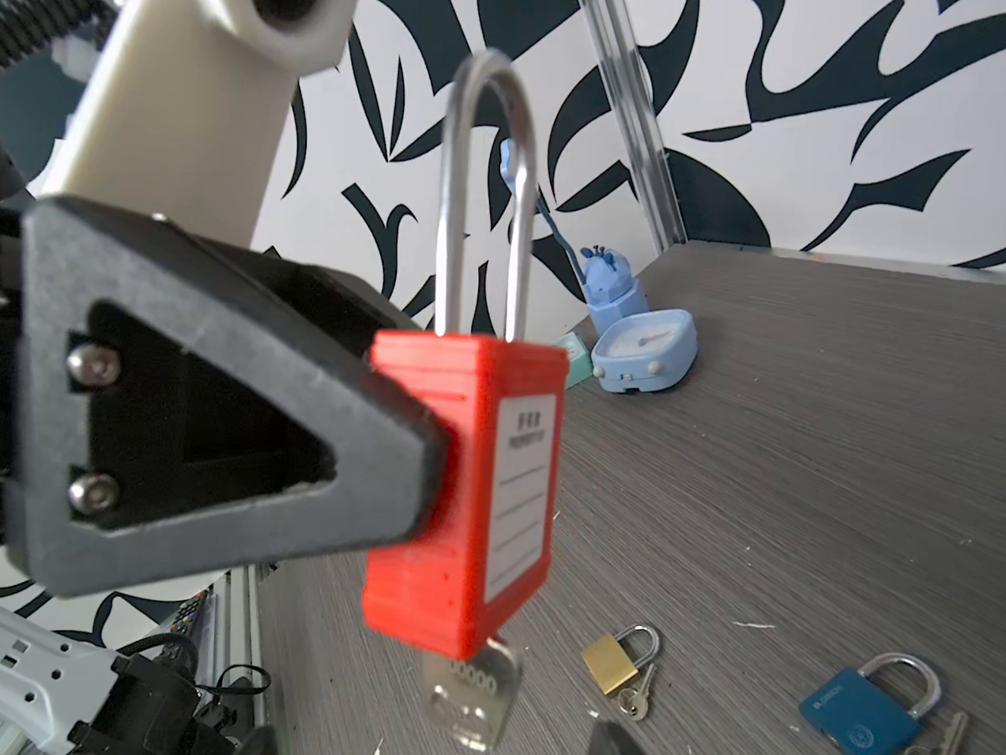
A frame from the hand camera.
Query: Were the photo printed and hung upside down on a wall, which of the red padlock at (448, 584) or the blue padlock at (848, 709) would be seen nearer the floor?
1: the blue padlock
2: the red padlock
Result: 2
Query: If someone wrongly assumed the blue padlock at (848, 709) and the red padlock at (448, 584) were equally far from the camera, would they underestimate or overestimate how big the blue padlock at (848, 709) is compared with the red padlock at (448, 584)?
1: overestimate
2: underestimate
Result: 2
Query: If someone named the wrong side of the red padlock at (448, 584) for the silver key at (632, 700) from the camera's view, which side would the error say: right or left?
1: left
2: right
Result: 1
Query: With x increasing rightward in the image, would sorting the list [the blue padlock at (848, 709), the red padlock at (448, 584)] by descending x leave it unchanged?
1: yes
2: no
Result: 1
Query: Flicking between left and right images of a stereo camera here, which would appear to jump more: the red padlock at (448, 584) or the small brass padlock at (606, 656)?
1: the red padlock
2: the small brass padlock
Result: 1
Query: Which side of the silver key at (632, 700), left or right from the camera's view, is nearer to the blue padlock at (848, 709) for a hand to reach in?
1: right
2: left
Result: 1
